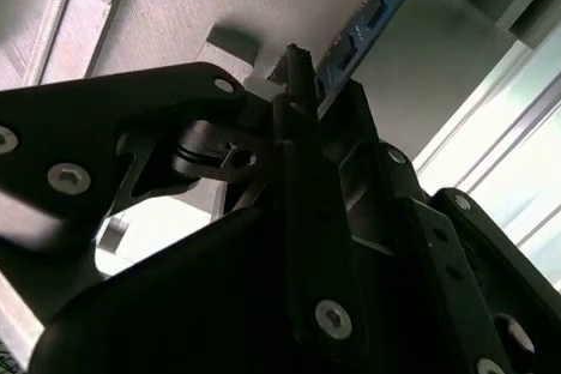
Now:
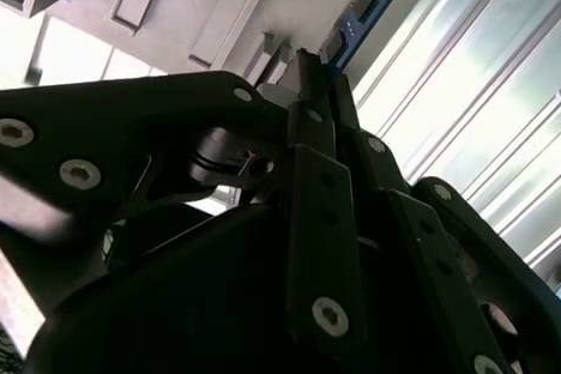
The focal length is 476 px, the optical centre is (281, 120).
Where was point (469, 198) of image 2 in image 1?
hidden
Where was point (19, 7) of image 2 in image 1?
out of view
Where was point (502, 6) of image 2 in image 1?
out of view
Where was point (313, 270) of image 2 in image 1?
on the gripper
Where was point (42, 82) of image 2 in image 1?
out of view
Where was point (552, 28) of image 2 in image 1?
out of view
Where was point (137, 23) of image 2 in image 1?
hidden
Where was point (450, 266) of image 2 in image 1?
on the gripper
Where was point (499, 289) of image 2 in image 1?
on the gripper
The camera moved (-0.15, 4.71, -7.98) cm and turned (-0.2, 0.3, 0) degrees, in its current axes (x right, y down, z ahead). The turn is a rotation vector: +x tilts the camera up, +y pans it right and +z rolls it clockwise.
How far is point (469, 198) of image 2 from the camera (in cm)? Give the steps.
In image 1: hidden, so can't triangulate
Depth by eye ~ 31.8 cm
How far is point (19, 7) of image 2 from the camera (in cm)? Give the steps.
In image 1: out of view, so can't triangulate
Depth by eye ~ 21.3 cm
